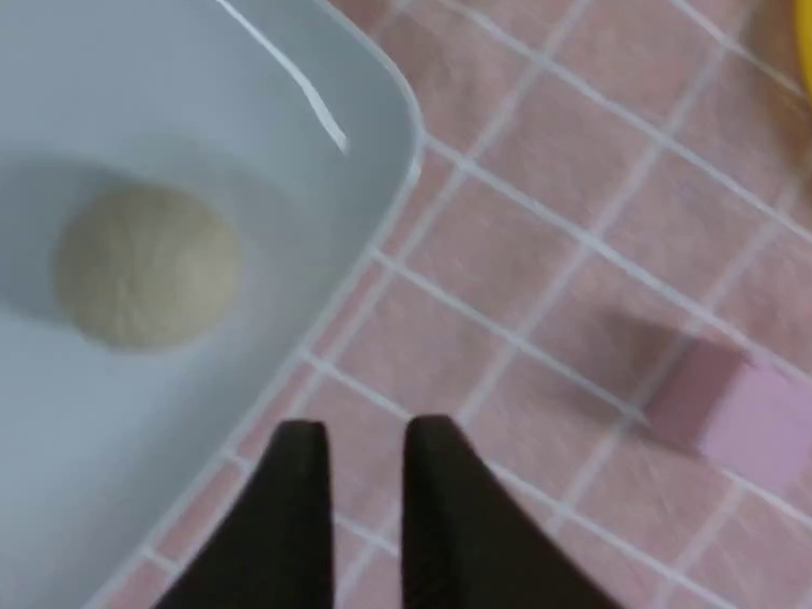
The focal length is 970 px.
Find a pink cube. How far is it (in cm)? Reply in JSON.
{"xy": [732, 409], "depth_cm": 28.4}
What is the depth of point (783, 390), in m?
0.286
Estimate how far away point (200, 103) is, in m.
0.289
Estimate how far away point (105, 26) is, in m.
0.283
